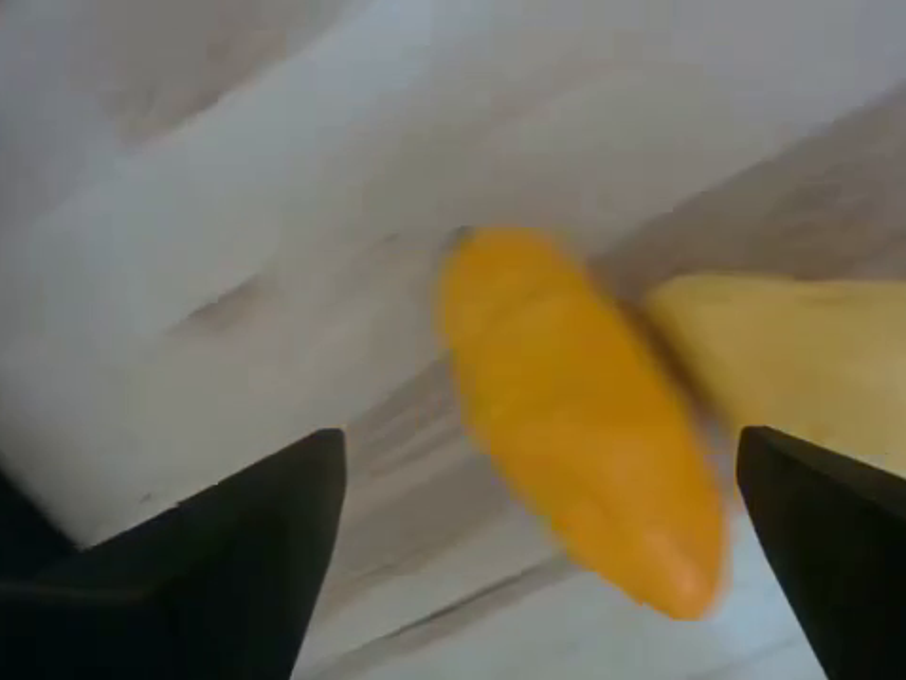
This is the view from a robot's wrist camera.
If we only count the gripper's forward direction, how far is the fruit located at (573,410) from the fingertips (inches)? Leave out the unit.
1.2
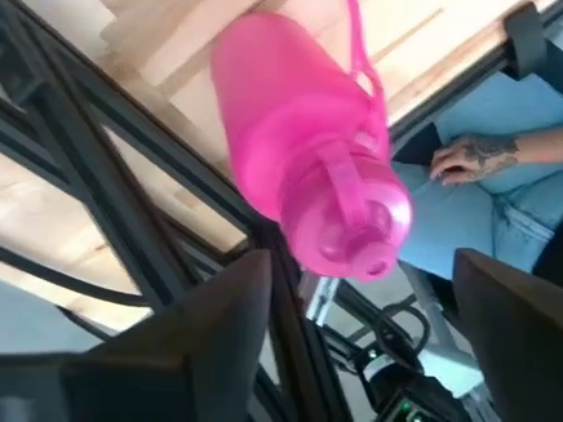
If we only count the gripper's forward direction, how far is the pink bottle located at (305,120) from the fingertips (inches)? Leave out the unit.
2.9
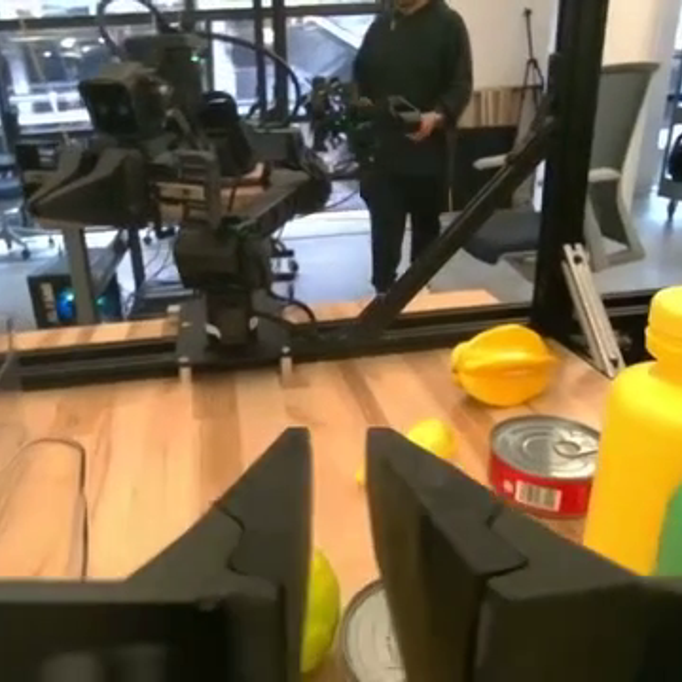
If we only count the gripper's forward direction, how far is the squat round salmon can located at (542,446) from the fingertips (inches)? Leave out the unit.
11.5
